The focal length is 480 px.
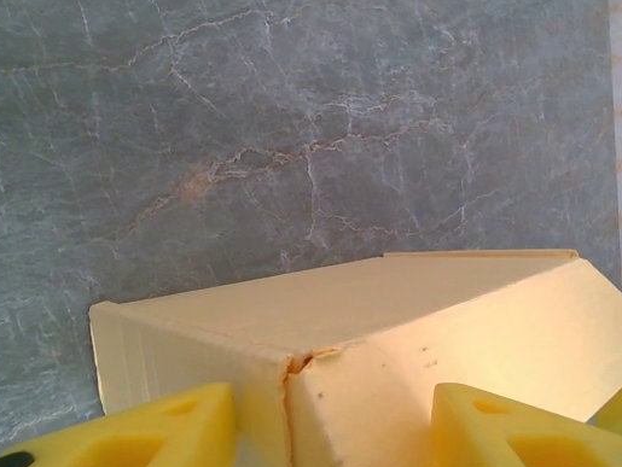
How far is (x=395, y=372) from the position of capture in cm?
9.2

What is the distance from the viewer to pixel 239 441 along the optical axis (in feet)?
0.304

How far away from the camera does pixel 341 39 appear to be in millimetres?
245

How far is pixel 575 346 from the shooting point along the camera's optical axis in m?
0.137

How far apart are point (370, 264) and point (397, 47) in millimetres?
140

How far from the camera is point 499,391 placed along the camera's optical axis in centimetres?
10.9

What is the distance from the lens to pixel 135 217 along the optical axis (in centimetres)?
17.0

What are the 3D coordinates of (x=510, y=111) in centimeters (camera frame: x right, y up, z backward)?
(16.0, 9.8, -37.3)

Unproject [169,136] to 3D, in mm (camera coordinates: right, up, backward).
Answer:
(-53, 36, -180)

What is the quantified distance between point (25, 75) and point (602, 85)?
59.2 centimetres

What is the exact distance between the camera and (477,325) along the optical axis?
0.376 feet

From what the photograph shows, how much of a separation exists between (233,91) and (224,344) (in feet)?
0.439

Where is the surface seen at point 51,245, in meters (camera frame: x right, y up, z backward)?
(-0.082, -0.004, -0.152)

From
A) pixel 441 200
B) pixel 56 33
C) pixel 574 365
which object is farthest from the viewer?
pixel 441 200

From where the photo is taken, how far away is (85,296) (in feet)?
0.518

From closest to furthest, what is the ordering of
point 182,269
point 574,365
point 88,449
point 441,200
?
point 88,449 < point 574,365 < point 182,269 < point 441,200

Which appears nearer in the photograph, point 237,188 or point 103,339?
point 103,339

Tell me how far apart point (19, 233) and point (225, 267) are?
7.3 cm

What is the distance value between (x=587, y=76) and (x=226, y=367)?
0.559 meters

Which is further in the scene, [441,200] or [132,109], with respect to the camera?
[441,200]

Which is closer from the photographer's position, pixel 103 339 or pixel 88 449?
pixel 88 449

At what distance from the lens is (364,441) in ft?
0.268

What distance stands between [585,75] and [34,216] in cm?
54.5
